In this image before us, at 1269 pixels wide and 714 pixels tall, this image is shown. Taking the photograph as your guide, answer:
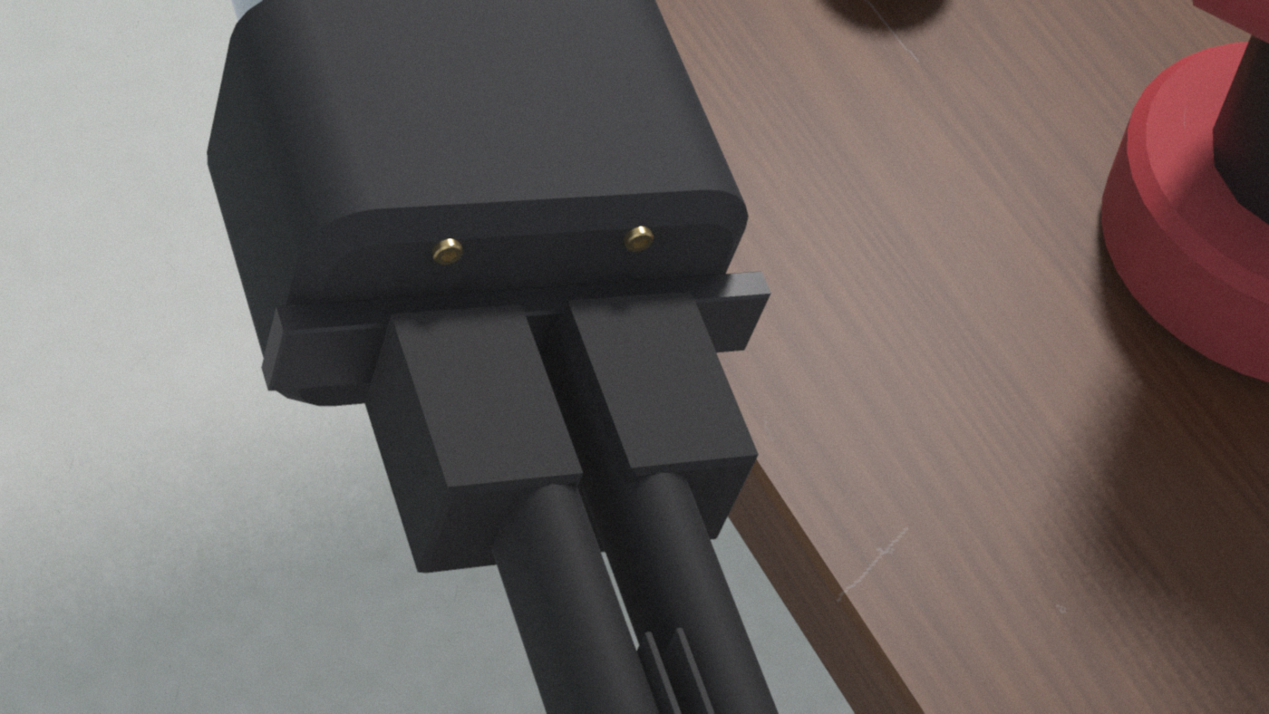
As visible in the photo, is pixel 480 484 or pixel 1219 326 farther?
pixel 1219 326

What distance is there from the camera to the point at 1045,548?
2.090 feet

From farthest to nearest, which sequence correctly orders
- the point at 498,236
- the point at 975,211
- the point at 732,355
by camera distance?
the point at 975,211, the point at 732,355, the point at 498,236

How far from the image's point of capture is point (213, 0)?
2.08 m

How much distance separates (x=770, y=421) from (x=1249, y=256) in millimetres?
130

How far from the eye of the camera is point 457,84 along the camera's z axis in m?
0.44

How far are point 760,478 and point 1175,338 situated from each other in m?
0.13

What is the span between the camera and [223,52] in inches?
80.26

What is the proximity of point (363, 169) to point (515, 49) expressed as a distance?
43 millimetres

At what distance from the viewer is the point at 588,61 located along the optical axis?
449 mm

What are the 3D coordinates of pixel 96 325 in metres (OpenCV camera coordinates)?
(-0.385, -0.022, 1.846)

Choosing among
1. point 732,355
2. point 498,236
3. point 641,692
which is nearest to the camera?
point 641,692

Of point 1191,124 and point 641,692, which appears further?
point 1191,124

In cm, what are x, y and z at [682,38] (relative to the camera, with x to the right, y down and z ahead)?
(1.4, -9.1, 73.9)

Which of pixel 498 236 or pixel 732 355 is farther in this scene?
pixel 732 355

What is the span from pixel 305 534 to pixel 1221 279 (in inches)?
45.77

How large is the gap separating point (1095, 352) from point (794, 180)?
9.5 cm

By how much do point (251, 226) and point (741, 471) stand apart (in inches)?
3.74

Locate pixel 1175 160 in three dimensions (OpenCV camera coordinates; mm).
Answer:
(142, -52, 680)

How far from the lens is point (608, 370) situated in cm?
42.3

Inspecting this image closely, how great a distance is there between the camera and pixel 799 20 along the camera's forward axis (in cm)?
75.0

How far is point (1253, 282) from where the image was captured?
657 millimetres

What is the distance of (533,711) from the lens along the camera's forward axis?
1683 mm
